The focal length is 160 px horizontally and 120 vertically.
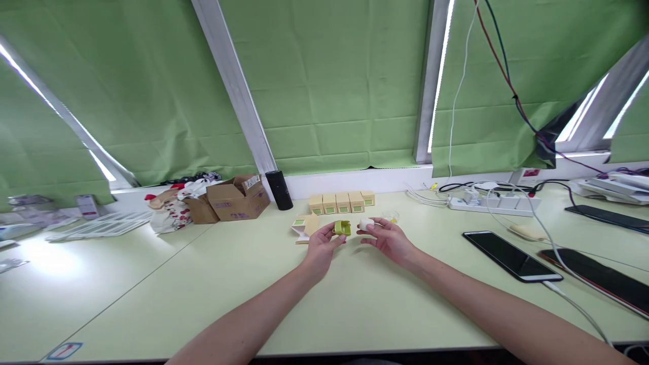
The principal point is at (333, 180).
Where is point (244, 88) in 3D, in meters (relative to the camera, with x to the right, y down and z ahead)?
(-0.345, -0.475, 0.628)

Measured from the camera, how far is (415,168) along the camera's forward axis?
0.793 meters

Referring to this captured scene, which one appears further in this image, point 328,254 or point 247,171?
point 247,171

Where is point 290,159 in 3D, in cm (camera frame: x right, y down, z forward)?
(-22.1, -14.0, 82.2)

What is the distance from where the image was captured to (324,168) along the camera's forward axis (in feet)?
2.771

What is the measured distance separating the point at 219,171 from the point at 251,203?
42.2 cm

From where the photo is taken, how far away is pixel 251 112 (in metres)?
0.674

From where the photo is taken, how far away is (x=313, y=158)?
0.819 metres

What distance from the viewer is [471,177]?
30.94 inches

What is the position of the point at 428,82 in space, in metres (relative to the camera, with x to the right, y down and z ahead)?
(0.361, -0.499, 0.619)

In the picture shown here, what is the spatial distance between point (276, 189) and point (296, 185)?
0.475 ft

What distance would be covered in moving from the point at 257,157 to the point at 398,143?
0.682 meters

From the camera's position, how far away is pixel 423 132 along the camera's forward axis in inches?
29.08

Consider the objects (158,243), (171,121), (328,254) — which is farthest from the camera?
(171,121)

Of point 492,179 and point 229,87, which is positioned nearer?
point 229,87

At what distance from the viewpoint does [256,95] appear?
2.107 feet

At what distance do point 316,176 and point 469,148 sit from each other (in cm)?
72.3

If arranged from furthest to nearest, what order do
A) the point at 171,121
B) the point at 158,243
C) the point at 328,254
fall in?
the point at 171,121
the point at 158,243
the point at 328,254

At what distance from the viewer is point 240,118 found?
27.14 inches

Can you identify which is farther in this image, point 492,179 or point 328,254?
point 492,179

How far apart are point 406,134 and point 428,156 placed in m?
0.181

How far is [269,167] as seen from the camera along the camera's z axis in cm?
78.8

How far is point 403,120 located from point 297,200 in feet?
2.269
